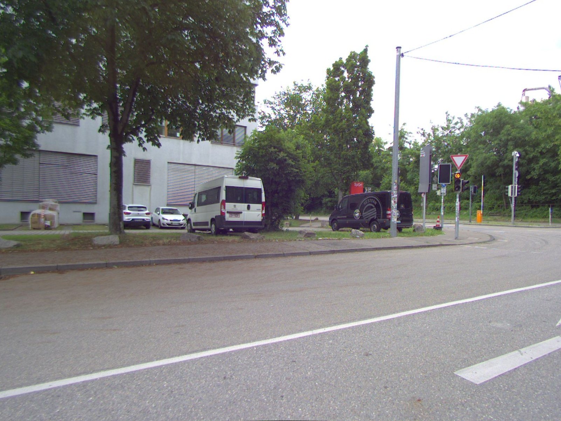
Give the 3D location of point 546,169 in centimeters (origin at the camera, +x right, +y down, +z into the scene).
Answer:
(2746, -402, 3510)

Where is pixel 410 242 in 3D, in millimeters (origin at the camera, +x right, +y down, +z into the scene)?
(5316, 1248, 13973)

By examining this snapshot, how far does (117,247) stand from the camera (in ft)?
34.3

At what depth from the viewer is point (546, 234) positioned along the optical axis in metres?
18.7

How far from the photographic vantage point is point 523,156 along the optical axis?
134 feet

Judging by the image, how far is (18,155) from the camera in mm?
23625

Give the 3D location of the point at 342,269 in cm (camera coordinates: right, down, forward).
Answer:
(149, 138, 830)

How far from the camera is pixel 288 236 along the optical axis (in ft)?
46.3

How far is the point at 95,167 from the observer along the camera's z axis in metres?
26.0

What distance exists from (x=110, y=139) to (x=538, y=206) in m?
41.7

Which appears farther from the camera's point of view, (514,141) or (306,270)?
(514,141)

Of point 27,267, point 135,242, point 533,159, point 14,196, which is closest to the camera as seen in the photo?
point 27,267

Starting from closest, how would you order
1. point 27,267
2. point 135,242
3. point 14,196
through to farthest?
point 27,267 < point 135,242 < point 14,196

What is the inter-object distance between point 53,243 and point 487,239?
18114mm

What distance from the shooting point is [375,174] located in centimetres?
6368

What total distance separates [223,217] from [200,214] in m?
2.32

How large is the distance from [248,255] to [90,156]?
2095 centimetres

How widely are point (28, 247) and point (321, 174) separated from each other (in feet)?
74.8

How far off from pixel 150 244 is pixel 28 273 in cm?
398

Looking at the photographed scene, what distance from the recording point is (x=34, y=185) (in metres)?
24.2

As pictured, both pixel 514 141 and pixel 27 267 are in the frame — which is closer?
pixel 27 267

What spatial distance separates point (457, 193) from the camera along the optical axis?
46.8m

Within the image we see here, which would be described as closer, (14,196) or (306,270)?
(306,270)
